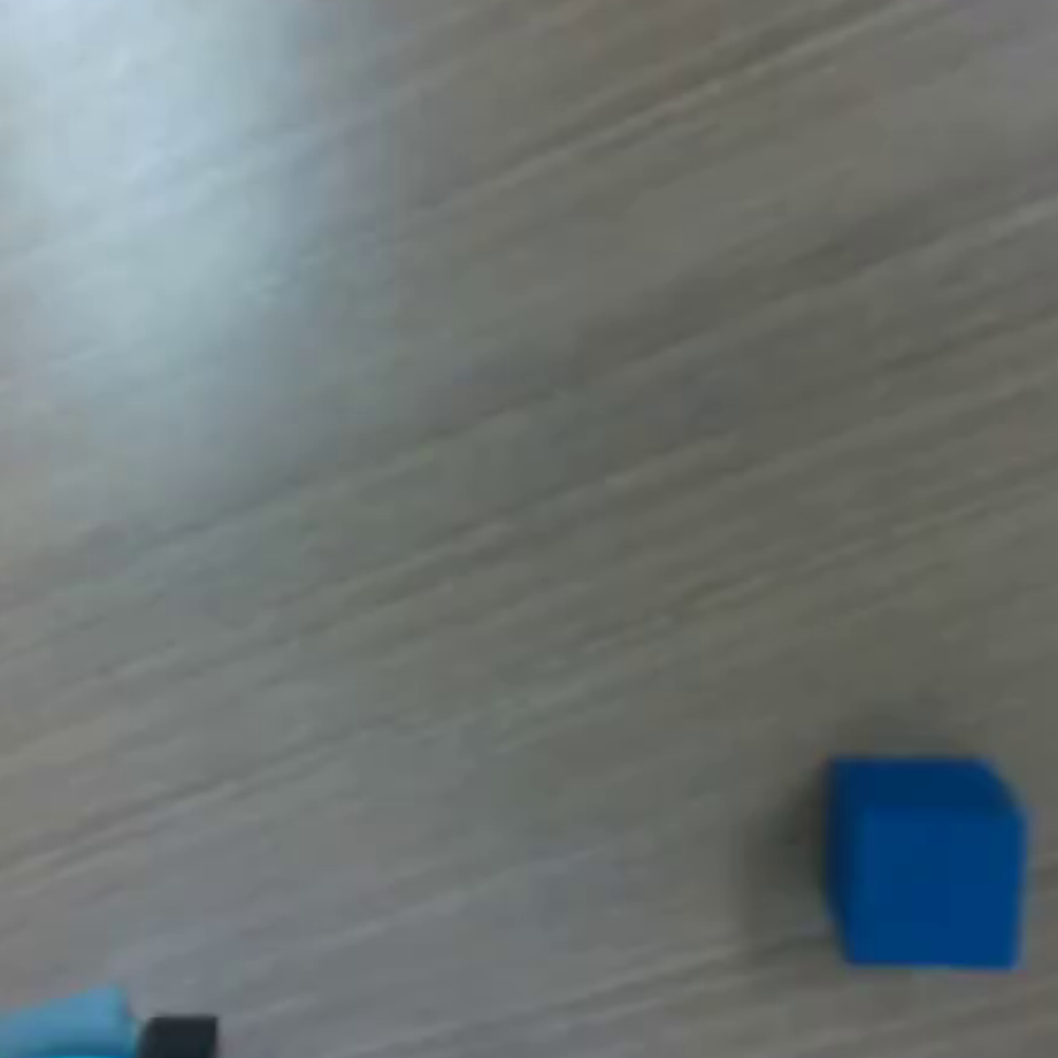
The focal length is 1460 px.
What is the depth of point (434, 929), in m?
0.268
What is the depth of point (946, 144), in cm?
23.3
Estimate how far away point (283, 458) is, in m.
0.258
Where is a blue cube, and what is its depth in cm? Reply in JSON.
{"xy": [925, 831], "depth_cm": 22.6}
